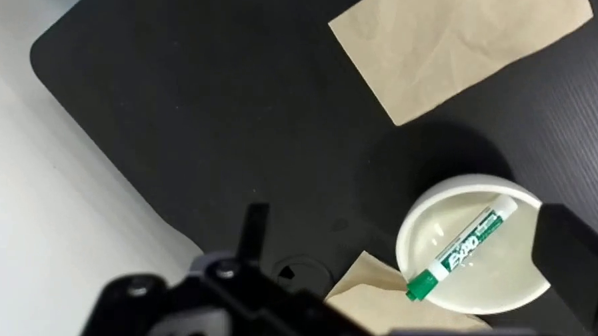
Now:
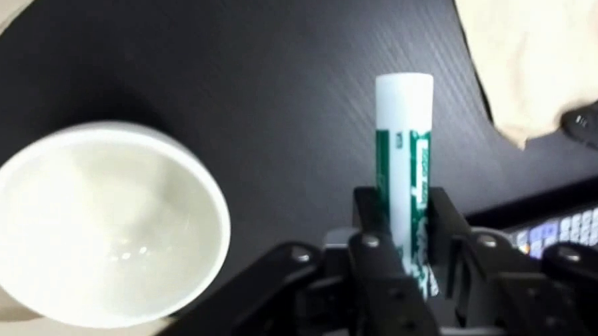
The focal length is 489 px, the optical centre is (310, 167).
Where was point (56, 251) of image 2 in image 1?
[424, 251]
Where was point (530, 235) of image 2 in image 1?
out of view
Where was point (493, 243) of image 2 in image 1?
on the gripper
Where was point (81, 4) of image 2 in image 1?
[491, 97]
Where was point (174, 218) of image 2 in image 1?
[500, 246]
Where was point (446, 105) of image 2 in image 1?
out of view
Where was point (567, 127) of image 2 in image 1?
out of view
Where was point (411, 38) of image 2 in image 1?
out of view
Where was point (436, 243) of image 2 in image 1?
on the gripper
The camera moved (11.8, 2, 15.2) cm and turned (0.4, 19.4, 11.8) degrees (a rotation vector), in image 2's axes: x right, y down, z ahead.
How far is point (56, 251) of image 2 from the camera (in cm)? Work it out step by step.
Match in image 1: (424, 251)
Lens distortion: small
Without the rotation = (424, 251) rotated by (-0.4, -19.4, -11.8) degrees = (272, 245)
Disparity in x = 272 - 56 = 216 px
Pixels from centre = 272 - 310 = -38 px
Depth = (focal length · move right - pixels from centre · move ahead) / disparity = (489 · 11.8 - (-38) · 15.2) / 216 = (5770.2 - (-577.6)) / 216 = 6347.8 / 216 = 29.4 cm
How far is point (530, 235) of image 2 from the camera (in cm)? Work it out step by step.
Match in image 1: out of view, so can't triangulate
Depth ≈ 39.2 cm
